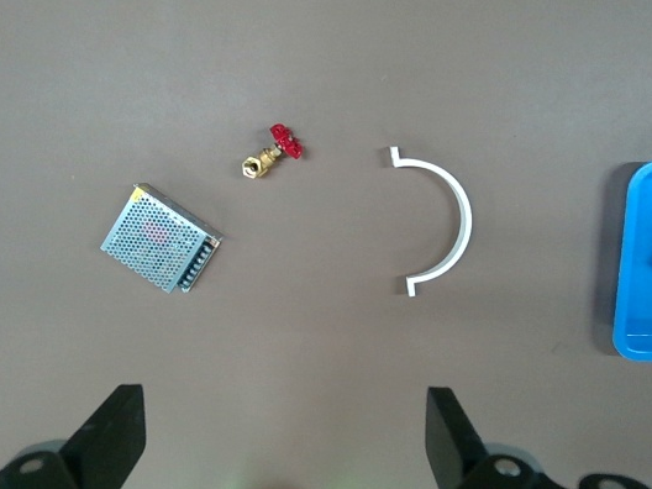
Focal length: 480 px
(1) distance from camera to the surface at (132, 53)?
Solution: 60.9 cm.
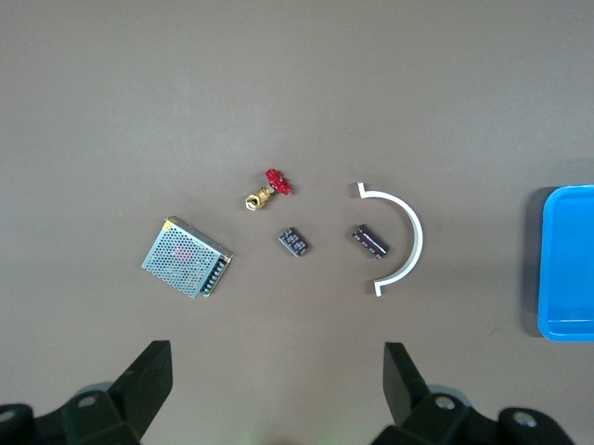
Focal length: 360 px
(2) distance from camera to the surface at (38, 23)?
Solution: 61.2 cm.
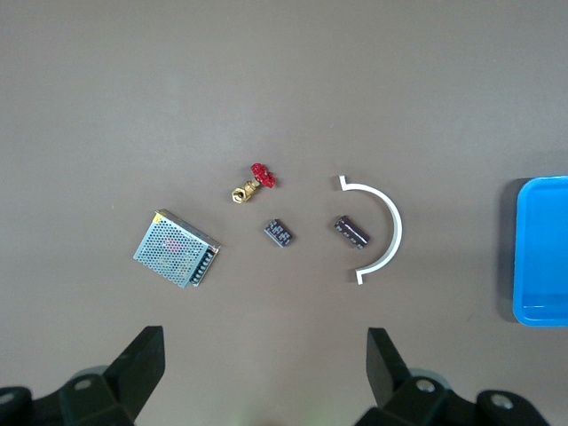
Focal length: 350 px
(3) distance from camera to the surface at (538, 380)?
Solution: 64.8 cm.
